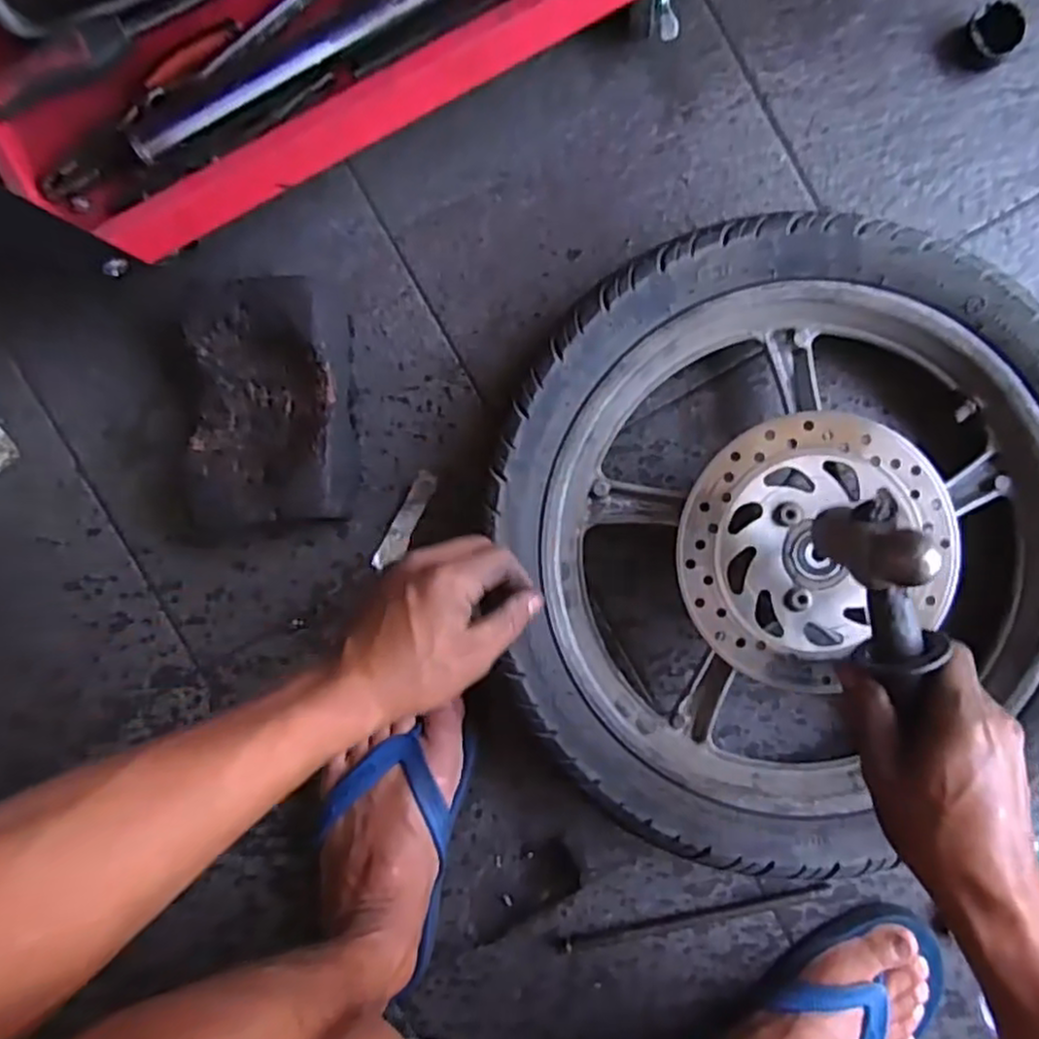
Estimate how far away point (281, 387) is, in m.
0.492
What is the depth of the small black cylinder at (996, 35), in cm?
52.7
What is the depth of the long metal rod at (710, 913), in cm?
56.6
